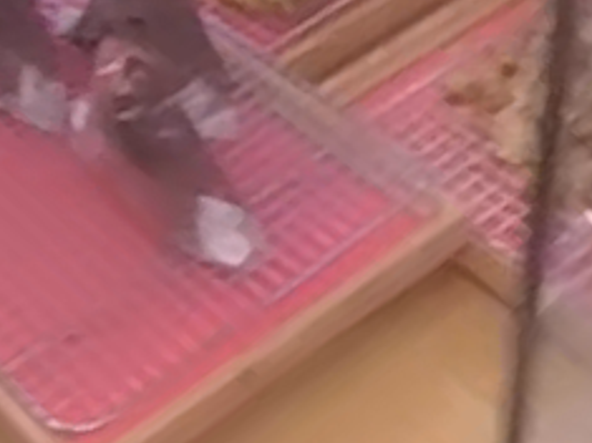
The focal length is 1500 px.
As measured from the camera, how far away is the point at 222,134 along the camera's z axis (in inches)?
28.94

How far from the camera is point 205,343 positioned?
637mm

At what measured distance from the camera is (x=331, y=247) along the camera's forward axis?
2.211ft

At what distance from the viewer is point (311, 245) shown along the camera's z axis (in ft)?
2.228

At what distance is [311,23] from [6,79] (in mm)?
187

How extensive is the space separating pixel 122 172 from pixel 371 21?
23.8 centimetres

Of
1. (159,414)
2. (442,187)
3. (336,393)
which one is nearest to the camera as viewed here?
(159,414)

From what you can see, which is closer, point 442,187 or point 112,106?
point 112,106

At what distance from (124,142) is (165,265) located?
5.6 cm

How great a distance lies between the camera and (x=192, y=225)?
65.6cm

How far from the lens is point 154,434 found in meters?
0.608

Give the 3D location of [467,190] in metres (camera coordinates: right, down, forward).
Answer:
(0.085, -0.016, 0.762)

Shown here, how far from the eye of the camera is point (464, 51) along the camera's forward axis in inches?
34.14

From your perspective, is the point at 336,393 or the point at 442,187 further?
the point at 442,187

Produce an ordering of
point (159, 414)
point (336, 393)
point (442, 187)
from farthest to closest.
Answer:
1. point (442, 187)
2. point (336, 393)
3. point (159, 414)

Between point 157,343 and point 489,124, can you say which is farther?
point 489,124

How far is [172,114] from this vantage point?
650 millimetres

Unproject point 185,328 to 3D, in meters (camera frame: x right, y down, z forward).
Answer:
(-0.047, 0.046, 0.639)

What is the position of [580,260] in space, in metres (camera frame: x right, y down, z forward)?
(0.131, 0.018, 0.713)

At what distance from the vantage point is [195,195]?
657 millimetres

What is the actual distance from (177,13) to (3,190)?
117 mm

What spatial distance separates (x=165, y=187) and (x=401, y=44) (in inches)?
9.64

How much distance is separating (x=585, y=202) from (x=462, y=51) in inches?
7.13
